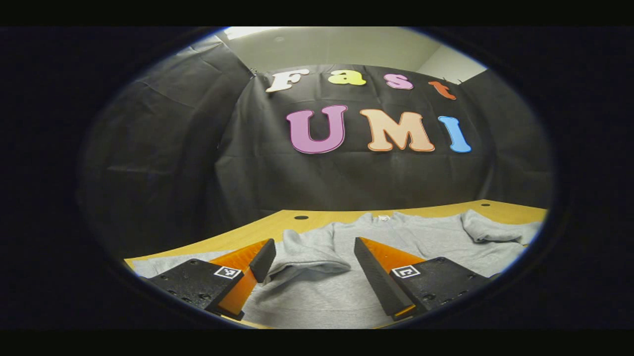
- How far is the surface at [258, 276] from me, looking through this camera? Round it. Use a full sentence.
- The camera sees the surface at [258, 276] at a depth of 4 inches.
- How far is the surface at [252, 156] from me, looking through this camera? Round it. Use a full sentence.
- The camera sees the surface at [252, 156] at a depth of 32 inches.
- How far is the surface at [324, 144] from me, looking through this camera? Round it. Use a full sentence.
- The camera sees the surface at [324, 144] at a depth of 31 inches.
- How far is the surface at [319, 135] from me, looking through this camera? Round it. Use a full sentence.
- The camera sees the surface at [319, 135] at a depth of 31 inches.
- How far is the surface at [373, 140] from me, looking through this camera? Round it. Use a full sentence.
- The camera sees the surface at [373, 140] at a depth of 29 inches.
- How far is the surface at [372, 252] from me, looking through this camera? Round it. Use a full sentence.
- The camera sees the surface at [372, 252] at a depth of 4 inches.
